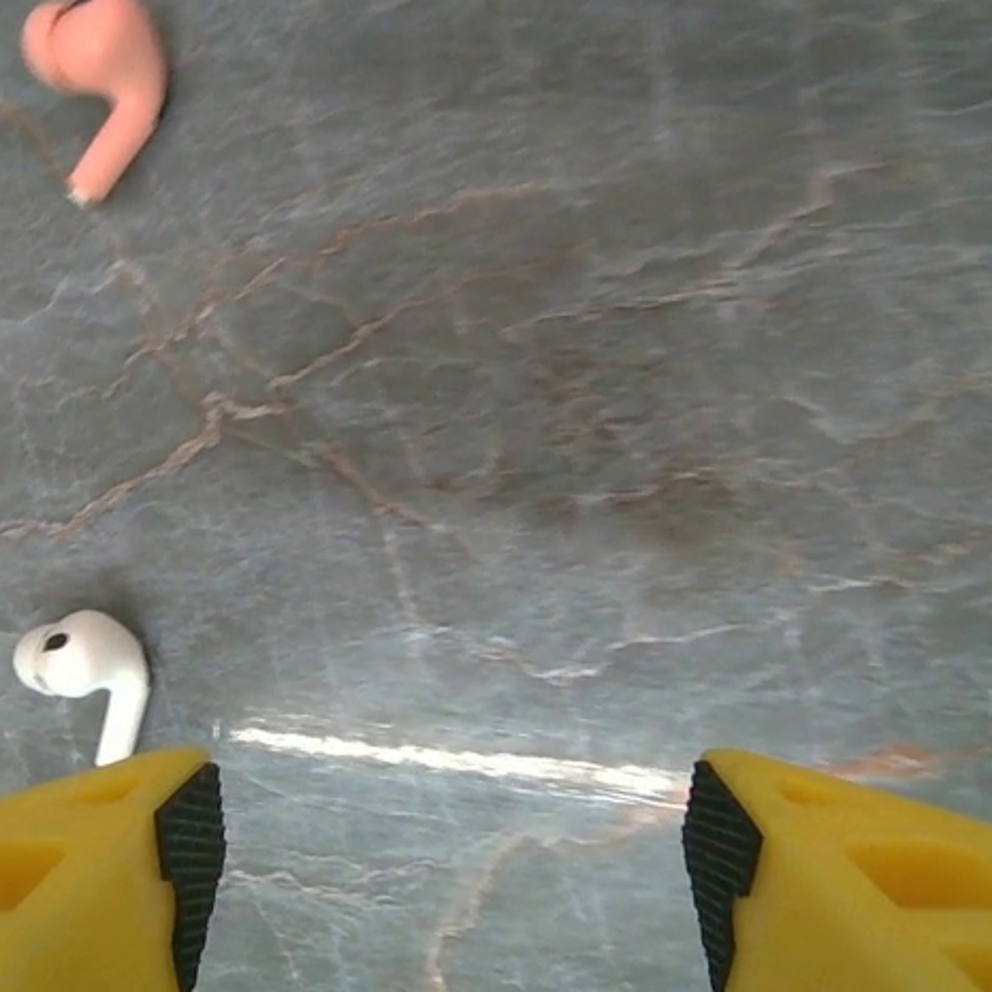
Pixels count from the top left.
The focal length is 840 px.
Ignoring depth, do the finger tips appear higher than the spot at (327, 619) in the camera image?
No.

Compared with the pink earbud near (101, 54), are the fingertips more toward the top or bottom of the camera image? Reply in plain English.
The fingertips are nearer the bottom of the camera image than the pink earbud near (101, 54).

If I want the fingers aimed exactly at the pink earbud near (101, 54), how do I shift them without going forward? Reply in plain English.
2.2 inches to the left and 2.9 inches up to line up with the pink earbud near (101, 54).

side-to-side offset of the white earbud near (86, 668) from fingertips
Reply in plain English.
2.5 inches to the left, roughly.

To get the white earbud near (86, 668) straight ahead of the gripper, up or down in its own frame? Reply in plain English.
To aim directly at the white earbud near (86, 668), the end effector must shift, in its own frame, down.

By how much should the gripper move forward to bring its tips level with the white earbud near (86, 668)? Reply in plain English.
The white earbud near (86, 668): 1.9 inches.

